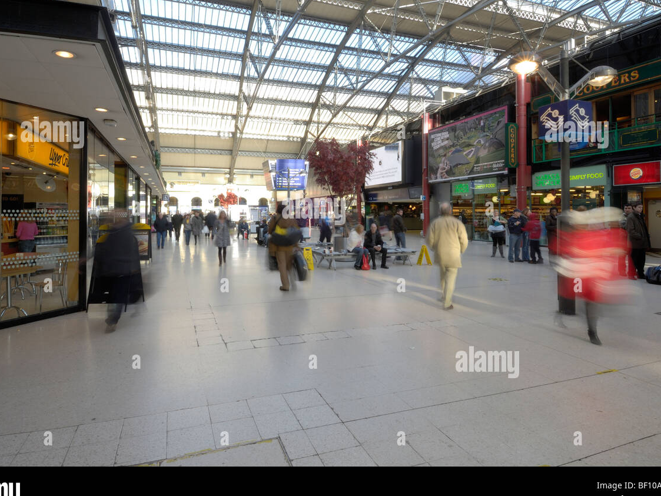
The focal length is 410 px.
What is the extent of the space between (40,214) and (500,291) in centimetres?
846

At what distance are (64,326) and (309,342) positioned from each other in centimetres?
372

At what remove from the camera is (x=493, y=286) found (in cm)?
910

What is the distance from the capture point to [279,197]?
46126 mm

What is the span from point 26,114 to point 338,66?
29.5m

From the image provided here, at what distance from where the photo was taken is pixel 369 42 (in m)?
30.6

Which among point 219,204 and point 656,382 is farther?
point 219,204

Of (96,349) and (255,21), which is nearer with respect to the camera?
(96,349)

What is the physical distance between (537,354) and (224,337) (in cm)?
376

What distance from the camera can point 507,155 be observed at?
790 inches

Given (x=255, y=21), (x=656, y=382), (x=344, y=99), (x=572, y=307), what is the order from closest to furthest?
(x=656, y=382)
(x=572, y=307)
(x=255, y=21)
(x=344, y=99)

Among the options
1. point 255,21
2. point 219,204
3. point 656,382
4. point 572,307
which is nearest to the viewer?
point 656,382

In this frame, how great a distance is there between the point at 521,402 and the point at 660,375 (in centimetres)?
172

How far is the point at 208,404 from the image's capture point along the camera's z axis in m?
3.46

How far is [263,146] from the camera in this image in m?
46.2

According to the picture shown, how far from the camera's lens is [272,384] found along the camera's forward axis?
3.89 metres

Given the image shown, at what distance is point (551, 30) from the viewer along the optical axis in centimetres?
2815

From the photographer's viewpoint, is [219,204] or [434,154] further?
[219,204]

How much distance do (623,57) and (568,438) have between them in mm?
18592

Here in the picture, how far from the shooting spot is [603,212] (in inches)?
203

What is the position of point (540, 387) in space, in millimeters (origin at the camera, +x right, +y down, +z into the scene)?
(1905, 1266, 3870)

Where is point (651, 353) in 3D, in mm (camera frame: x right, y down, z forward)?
(3615, 1182, 4835)

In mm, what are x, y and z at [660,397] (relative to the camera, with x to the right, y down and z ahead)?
(2804, 1274, 3664)
